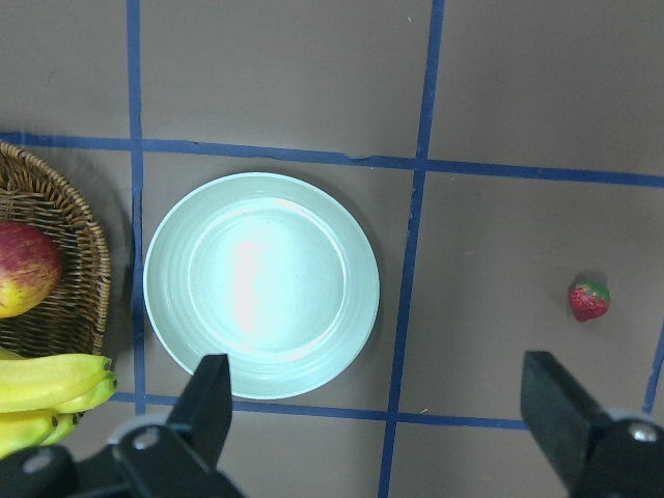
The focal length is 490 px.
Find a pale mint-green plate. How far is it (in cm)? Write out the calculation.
Location: (261, 274)
Endpoints: (155, 233), (368, 335)
Size in the image = sqrt((368 - 155)^2 + (335 - 233)^2) = 236 px
True size ≈ 19.7 cm
Depth = focal length * true size / size in the image = 490 * 19.7 / 236 = 40.9 cm
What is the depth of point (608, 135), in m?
0.401
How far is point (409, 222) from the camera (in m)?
0.419
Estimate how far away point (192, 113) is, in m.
0.400
